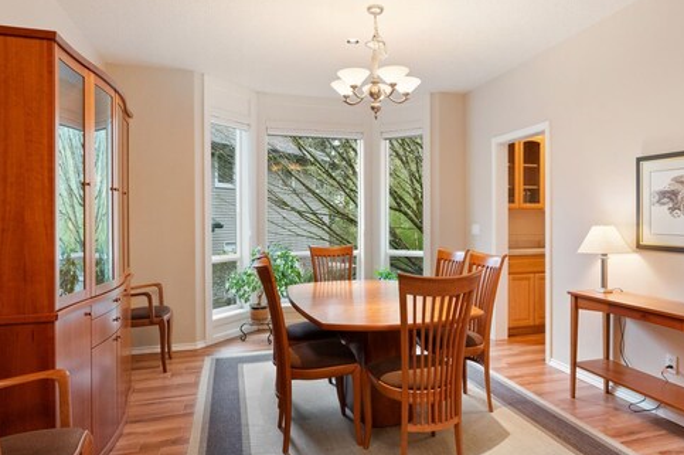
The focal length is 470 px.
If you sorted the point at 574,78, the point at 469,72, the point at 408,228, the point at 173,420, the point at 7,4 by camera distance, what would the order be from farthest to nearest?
the point at 408,228, the point at 469,72, the point at 574,78, the point at 173,420, the point at 7,4

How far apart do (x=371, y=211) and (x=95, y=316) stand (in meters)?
3.73

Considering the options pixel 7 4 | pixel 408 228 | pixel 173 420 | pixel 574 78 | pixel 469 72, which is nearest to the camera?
pixel 7 4

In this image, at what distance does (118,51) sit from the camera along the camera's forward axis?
14.0ft

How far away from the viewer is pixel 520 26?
3518mm

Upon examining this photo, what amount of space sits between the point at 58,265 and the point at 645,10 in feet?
12.3

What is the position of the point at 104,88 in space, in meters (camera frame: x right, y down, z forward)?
(-1.33, -0.78, 2.77)

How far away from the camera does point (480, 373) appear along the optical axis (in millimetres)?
3832

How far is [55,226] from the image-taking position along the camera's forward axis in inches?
85.2

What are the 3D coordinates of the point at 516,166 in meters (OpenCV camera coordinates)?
(1.94, -0.67, 5.12)

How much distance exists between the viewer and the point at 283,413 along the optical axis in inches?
113

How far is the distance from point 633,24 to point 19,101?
11.8 feet

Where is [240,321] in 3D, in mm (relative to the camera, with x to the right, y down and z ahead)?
(-1131, 1049, 5401)

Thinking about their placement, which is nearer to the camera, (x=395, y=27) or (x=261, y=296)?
(x=395, y=27)

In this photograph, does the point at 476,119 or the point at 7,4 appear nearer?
the point at 7,4

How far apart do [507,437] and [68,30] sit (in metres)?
4.05

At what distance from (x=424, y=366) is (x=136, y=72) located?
3958mm

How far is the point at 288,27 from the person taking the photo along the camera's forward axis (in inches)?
143

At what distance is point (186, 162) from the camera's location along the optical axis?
15.6ft

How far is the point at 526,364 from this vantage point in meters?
4.06

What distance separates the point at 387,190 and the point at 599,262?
9.33 feet

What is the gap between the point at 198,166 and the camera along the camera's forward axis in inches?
189

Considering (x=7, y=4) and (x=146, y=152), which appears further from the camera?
(x=146, y=152)
